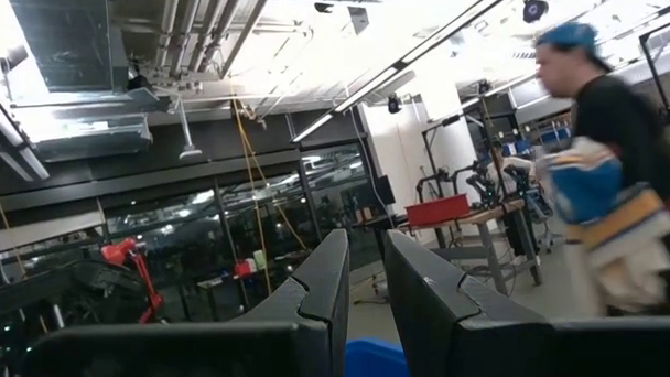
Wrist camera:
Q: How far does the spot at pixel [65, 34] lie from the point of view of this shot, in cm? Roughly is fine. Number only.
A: 215
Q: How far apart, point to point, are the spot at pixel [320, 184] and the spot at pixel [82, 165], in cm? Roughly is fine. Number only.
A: 307
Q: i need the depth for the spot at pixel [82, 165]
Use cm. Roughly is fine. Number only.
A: 446
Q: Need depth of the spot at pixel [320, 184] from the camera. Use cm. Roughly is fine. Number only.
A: 541
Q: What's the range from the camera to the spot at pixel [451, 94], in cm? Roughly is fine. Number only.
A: 501
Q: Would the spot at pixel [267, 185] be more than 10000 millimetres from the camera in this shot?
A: No.
